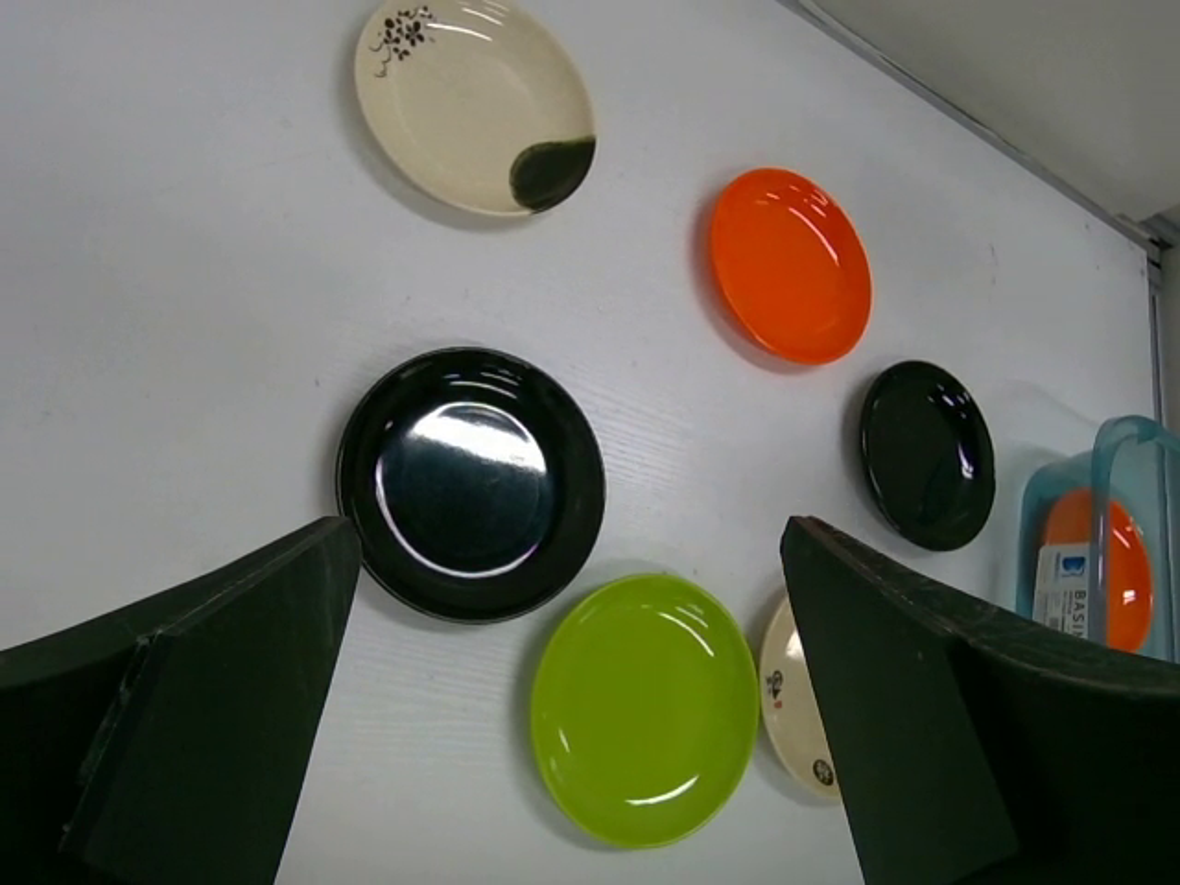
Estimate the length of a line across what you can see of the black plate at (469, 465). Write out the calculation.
True size ≈ 14.8 cm
Opposite edges: (417, 358), (526, 610)
Size in the image = sqrt((526 - 417)^2 + (610 - 358)^2) = 275 px
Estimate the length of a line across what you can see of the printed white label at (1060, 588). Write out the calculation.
True size ≈ 3.9 cm
Opposite edges: (1035, 588), (1087, 590)
Size in the image = sqrt((1087 - 1035)^2 + (590 - 588)^2) = 52 px
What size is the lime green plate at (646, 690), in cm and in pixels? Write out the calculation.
True size ≈ 15.0 cm
Opposite edges: (645, 576), (645, 847)
Size in the image = 847 - 576 = 271 px
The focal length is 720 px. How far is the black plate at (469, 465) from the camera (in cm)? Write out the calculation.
Depth = focal length * true size / size in the image = 720 * 14.8 / 275 = 38.7 cm
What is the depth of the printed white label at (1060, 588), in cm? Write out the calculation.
Depth = focal length * true size / size in the image = 720 * 3.9 / 52 = 54.0 cm
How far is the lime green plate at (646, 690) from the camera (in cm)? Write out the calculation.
Depth = focal length * true size / size in the image = 720 * 15.0 / 271 = 39.9 cm
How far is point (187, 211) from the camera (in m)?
0.36
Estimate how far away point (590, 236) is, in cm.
46.5
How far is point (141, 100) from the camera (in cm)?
35.9
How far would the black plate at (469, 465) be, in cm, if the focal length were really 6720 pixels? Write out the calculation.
Depth = focal length * true size / size in the image = 6720 * 14.8 / 275 = 361.7 cm
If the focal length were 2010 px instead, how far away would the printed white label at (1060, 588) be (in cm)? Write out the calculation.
Depth = focal length * true size / size in the image = 2010 * 3.9 / 52 = 150.8 cm
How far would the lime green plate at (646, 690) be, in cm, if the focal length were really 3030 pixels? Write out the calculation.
Depth = focal length * true size / size in the image = 3030 * 15.0 / 271 = 167.7 cm
